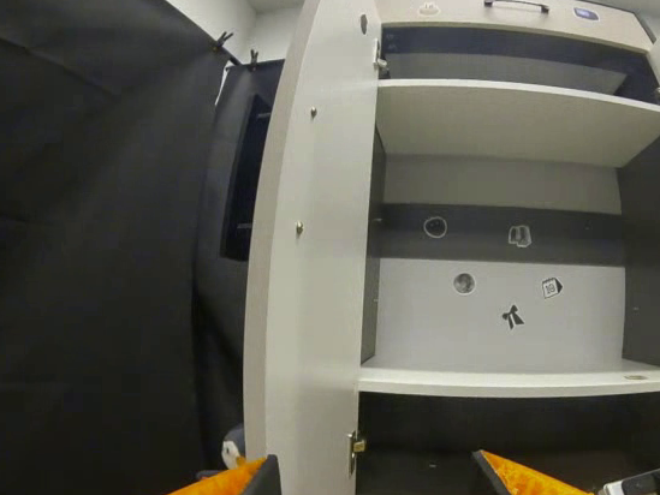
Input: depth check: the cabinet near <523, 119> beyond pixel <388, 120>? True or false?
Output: false
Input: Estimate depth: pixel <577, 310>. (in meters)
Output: The camera sees pixel <577, 310> at a depth of 0.586 meters.
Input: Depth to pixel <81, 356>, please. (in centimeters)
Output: The distance from the camera to pixel <81, 356> is 61.7 centimeters.
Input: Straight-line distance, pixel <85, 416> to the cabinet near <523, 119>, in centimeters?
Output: A straight line from pixel <85, 416> to the cabinet near <523, 119> would be 99.2 centimeters long.
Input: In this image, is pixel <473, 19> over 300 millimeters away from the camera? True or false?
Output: true
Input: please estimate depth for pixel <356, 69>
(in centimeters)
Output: The camera is separated from pixel <356, 69> by 37.6 centimeters.
